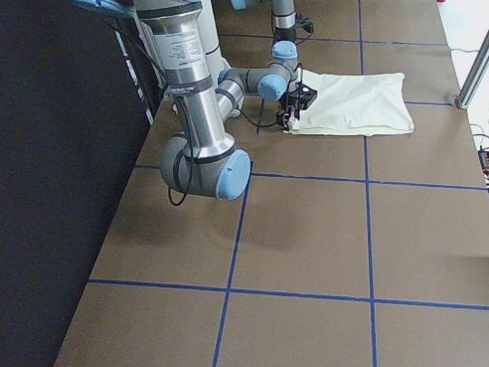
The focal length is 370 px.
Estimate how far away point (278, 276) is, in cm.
104.6
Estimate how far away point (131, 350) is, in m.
0.93
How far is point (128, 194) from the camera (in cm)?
120.2
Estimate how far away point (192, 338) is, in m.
0.95
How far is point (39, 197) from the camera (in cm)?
88.1
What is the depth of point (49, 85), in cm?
87.8
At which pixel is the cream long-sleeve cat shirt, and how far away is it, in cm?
(345, 102), 145.0 cm
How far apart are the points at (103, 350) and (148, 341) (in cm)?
11.0
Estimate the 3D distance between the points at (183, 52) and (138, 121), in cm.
79.9
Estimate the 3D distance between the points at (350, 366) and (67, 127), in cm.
94.5
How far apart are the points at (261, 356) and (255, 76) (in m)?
0.78
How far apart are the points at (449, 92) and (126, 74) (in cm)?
121.7
